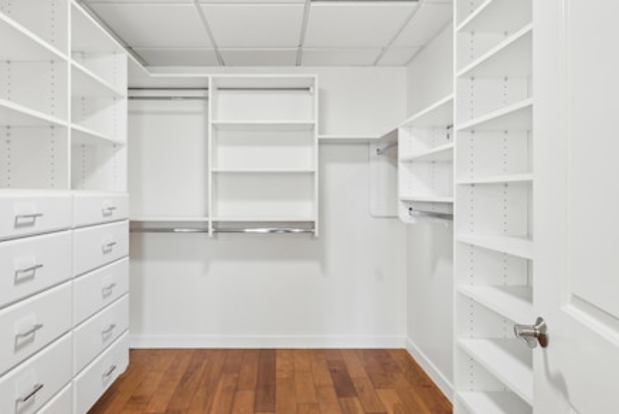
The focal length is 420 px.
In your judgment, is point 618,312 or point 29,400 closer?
point 618,312

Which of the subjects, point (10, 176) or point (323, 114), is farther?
point (323, 114)

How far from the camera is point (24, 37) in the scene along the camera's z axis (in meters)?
1.43

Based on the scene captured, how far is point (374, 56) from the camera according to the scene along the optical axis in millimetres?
3058

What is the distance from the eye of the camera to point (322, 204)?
3.25m

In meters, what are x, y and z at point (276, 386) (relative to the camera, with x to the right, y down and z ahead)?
(-0.21, 1.09, 2.56)

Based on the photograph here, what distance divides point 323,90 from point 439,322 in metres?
1.84

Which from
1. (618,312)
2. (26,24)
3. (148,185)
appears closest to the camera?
(618,312)

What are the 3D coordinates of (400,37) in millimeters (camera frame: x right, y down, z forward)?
(571, -1097, 2751)

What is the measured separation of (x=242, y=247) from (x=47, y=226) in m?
1.75

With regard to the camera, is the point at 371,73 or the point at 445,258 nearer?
the point at 445,258

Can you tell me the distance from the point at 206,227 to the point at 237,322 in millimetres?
775

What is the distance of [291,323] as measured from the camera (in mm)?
3229

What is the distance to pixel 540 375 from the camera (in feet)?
2.89

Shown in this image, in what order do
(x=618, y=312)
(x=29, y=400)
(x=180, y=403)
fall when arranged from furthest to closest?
(x=180, y=403)
(x=29, y=400)
(x=618, y=312)

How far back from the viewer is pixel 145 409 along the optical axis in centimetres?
222

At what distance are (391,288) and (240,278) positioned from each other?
1.17 m

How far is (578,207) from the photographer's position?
73 cm

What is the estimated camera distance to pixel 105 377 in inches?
81.8

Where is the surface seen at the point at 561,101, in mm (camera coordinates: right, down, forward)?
(433, -185, 781)

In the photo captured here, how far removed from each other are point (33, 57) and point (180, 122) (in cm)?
144

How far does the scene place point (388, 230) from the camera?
130 inches

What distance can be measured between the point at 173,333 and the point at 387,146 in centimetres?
212
